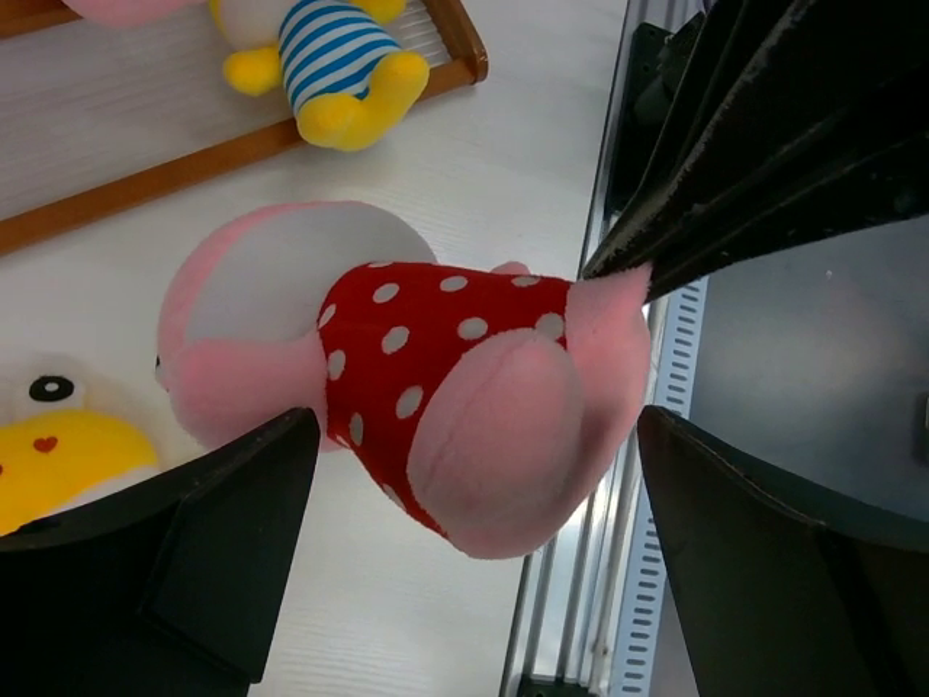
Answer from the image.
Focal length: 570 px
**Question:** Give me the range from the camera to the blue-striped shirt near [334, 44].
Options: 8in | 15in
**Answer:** 15in

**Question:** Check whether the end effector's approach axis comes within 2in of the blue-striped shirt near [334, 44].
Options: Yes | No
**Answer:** No

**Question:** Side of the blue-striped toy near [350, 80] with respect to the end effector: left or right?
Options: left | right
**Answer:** left

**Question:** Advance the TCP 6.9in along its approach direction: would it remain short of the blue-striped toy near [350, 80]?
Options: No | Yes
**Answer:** Yes

